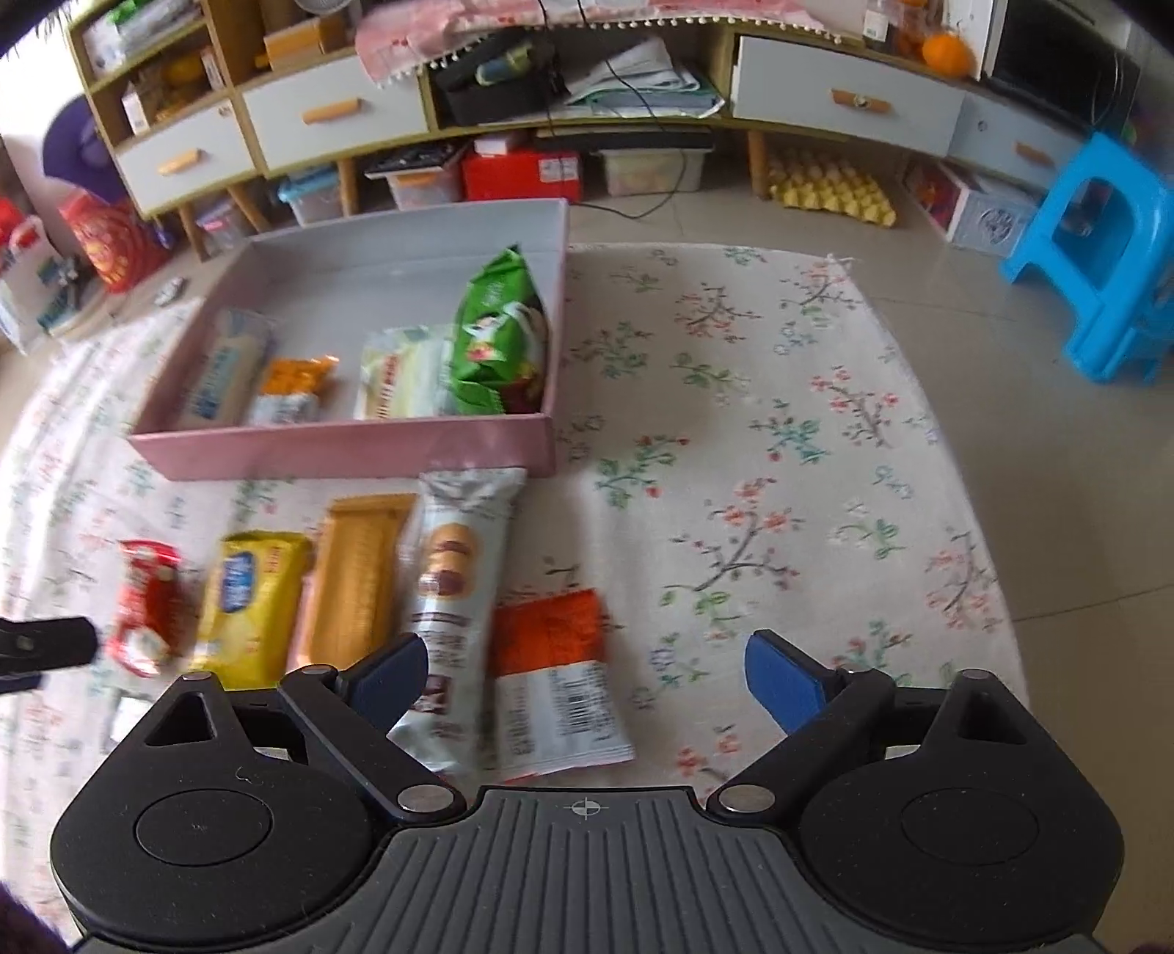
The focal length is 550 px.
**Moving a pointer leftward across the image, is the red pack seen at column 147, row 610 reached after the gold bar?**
Yes

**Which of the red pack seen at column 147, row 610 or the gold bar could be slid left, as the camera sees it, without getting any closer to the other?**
The red pack

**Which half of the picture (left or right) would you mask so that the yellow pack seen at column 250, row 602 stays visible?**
Right

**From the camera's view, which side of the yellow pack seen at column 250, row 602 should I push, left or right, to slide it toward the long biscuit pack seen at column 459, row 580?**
Left

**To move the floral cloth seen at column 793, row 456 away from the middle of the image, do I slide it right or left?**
Right

